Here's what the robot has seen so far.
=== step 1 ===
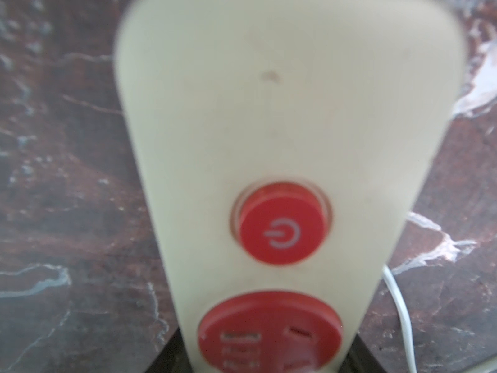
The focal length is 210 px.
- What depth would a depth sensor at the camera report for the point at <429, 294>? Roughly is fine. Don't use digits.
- Ninety-five millimetres
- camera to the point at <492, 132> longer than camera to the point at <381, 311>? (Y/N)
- N
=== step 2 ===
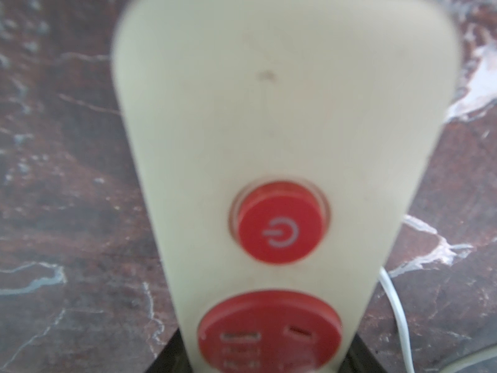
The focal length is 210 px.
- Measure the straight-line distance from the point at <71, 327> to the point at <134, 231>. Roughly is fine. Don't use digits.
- Sixty-seven millimetres
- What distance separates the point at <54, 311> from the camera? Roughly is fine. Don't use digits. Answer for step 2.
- Ninety-nine millimetres
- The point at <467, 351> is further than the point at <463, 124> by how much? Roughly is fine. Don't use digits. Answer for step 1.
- Sixty-one millimetres
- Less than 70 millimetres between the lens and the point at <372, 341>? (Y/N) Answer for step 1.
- N
